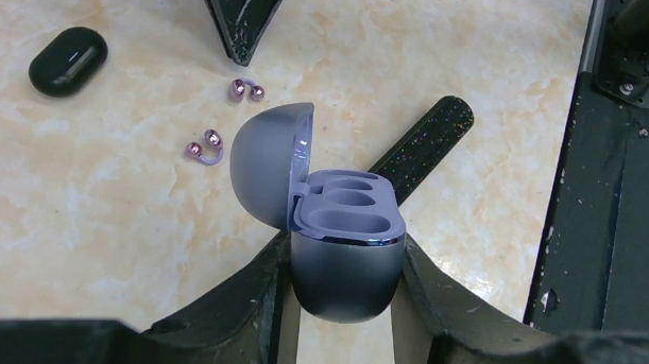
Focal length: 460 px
Input: To put a marker next to the black oval pod on the side farthest from the lid, should it go on the right or left of the black oval pod in the photo?
Output: left
Input: To turn away from the black oval pod, should the wrist camera pan left or right?
Output: right
Input: Does `assert z(the lid) <= z(the black oval pod)` pass, with z the distance along the camera's optical axis?
Output: yes
Input: If the image is revealed gradually from the bottom up, which of the black oval pod or the lid appears first?
Output: the lid
Input: If both were identical tools, which would look smaller to this wrist camera, the black oval pod or the lid?
Output: the black oval pod
Input: Suppose you tipped the photo onto its side so its top edge faced right. Which of the black oval pod or the lid would sit nearer the left edge?
Output: the lid
